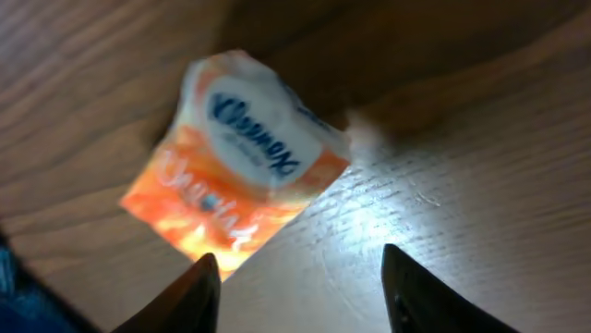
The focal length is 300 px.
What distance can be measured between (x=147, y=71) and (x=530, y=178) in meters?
0.15

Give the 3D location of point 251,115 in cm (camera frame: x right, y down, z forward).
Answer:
(-1.2, -1.5, 8.8)

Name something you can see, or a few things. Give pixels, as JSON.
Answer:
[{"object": "orange-and-white soft tissue packet", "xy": [239, 166]}]

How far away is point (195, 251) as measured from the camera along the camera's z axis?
0.362 feet

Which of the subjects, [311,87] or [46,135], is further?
[46,135]

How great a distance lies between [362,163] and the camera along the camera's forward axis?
0.382ft

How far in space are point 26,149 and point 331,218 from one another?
6.00 inches

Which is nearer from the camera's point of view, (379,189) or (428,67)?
(428,67)

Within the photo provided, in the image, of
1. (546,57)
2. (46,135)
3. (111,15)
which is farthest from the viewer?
(46,135)

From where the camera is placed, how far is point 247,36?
0.11 meters

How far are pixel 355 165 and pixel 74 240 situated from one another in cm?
16.0

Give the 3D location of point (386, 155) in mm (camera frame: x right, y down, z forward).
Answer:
(35, -4, 113)

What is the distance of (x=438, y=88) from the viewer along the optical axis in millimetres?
101

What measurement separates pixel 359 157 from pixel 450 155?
32 millimetres

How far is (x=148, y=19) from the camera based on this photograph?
0.11 m

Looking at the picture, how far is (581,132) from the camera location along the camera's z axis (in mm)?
98

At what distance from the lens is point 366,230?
0.13 m

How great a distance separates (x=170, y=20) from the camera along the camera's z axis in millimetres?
109
